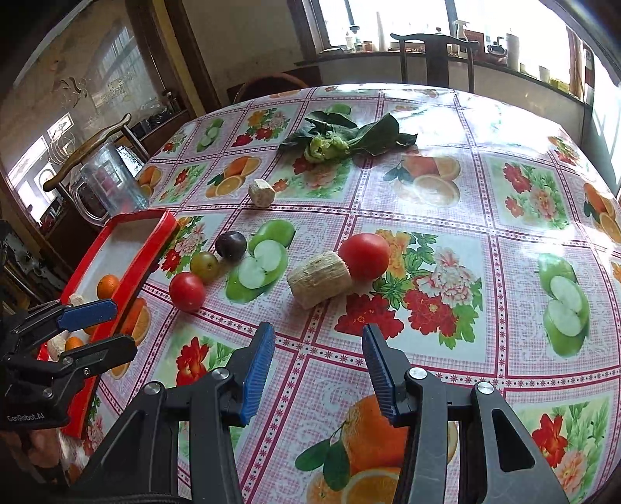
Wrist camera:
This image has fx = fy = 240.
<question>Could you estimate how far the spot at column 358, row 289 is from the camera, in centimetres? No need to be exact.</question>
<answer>Roughly 16 centimetres.</answer>
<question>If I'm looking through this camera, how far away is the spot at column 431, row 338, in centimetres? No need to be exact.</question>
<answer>Roughly 13 centimetres.</answer>
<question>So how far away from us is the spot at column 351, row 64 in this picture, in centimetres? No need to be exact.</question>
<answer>Roughly 103 centimetres.</answer>
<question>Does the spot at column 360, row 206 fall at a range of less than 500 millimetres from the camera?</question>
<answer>Yes.</answer>
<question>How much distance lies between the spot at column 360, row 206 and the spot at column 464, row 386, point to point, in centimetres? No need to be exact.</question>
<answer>Roughly 17 centimetres.</answer>
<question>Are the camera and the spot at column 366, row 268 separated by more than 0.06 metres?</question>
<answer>Yes.</answer>
